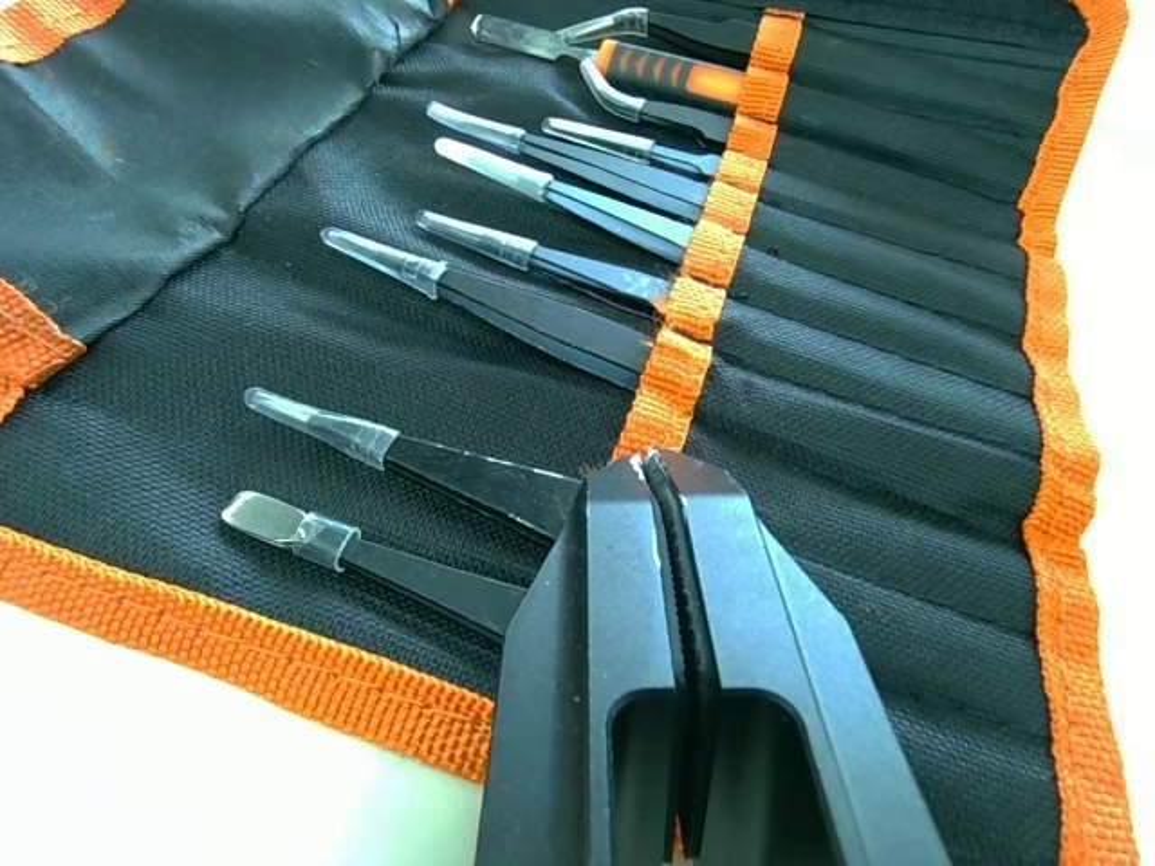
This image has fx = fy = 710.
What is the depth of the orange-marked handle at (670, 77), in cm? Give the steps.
Physical size ≈ 3.7 cm
Opposite edges: (598, 61), (738, 94)
Size in pixels = √((738 - 598)² + (94 - 61)²) = 144 px
Depth = focal length · physical size / size in pixels = 710 · 3.7 / 144 = 18.2 cm
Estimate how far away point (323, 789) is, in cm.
9.2
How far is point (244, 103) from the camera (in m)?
0.15
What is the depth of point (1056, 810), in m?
0.09
